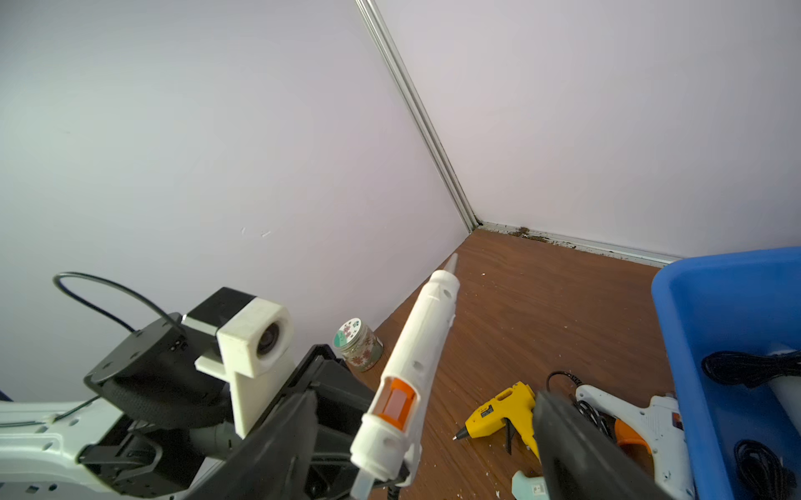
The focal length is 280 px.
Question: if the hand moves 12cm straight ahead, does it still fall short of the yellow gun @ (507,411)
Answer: Yes

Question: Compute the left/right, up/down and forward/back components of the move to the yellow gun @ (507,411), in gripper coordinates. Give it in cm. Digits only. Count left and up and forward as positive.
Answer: (-13, -28, 20)

